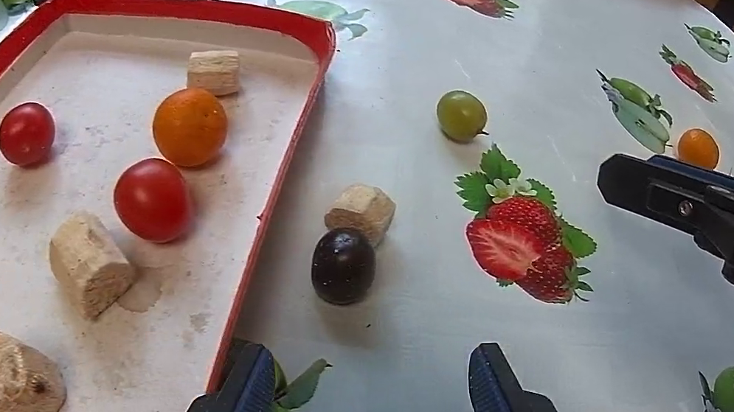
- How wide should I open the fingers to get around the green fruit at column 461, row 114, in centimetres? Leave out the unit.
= 2.8
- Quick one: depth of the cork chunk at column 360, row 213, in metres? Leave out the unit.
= 0.177
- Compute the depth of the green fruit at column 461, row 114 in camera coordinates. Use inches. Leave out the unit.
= 9.0
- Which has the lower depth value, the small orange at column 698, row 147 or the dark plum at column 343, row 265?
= dark plum
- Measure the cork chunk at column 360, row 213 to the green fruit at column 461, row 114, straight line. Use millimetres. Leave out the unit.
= 92
